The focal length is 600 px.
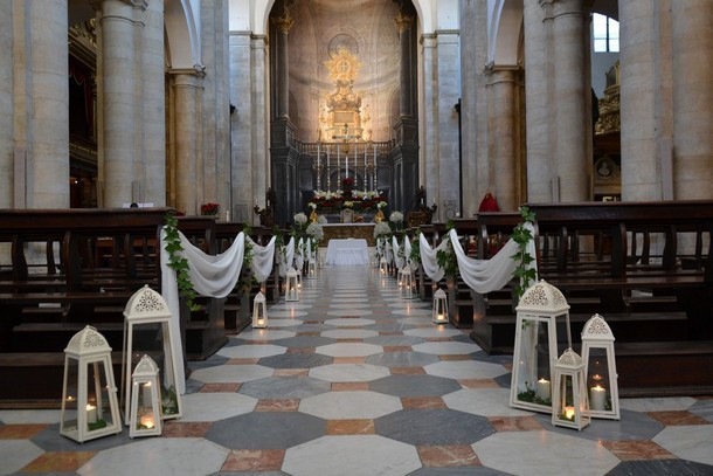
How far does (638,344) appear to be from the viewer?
425 cm

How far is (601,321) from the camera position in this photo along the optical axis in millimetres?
3439

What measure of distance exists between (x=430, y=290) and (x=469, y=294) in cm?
230

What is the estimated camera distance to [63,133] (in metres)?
8.41

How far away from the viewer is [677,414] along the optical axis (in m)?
3.50

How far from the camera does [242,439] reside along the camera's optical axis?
3.21m

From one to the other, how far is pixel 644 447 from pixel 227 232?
5.97m

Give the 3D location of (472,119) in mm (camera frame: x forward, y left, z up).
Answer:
(17047, -3293, 3343)

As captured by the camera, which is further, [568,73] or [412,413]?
[568,73]

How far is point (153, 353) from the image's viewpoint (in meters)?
3.80

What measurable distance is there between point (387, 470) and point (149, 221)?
246cm

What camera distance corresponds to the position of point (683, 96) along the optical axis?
23.4ft

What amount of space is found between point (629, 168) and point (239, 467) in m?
6.86

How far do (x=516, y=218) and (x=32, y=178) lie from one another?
6199 mm

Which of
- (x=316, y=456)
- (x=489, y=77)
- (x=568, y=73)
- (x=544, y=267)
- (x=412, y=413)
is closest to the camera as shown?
(x=316, y=456)

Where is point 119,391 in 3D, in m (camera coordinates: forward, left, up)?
(3.92, 1.54, -1.00)

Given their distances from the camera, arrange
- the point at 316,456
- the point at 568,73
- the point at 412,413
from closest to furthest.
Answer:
the point at 316,456, the point at 412,413, the point at 568,73

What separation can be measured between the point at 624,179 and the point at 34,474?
7.47m

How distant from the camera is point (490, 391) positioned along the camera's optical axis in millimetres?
4133

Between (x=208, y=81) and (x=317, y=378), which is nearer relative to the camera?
(x=317, y=378)

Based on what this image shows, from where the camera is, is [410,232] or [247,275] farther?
[410,232]

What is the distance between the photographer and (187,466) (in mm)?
2830

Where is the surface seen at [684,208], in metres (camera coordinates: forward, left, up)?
(4.45, -2.42, 0.22)
